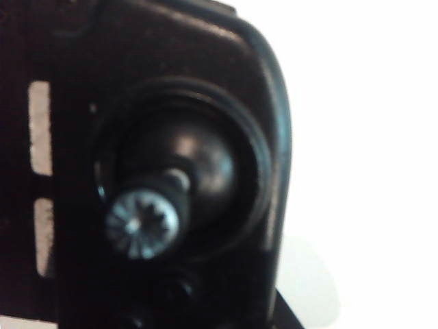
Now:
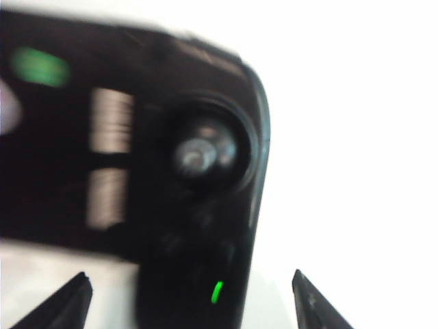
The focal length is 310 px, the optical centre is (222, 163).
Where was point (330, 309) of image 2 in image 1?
on the gripper
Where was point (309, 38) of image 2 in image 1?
out of view
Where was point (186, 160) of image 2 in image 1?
moved
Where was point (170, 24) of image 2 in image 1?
out of view
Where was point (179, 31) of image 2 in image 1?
out of view
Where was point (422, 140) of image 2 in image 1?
out of view
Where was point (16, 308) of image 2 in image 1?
out of view
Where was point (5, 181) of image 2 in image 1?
out of view
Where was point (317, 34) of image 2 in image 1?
out of view
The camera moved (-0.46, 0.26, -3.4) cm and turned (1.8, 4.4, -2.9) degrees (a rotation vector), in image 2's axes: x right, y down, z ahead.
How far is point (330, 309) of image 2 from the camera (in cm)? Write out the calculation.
In image 1: it moves with the camera, so can't triangulate
Depth ≈ 8.2 cm
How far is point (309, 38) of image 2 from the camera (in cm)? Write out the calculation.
In image 1: out of view, so can't triangulate
Depth ≈ 11.4 cm
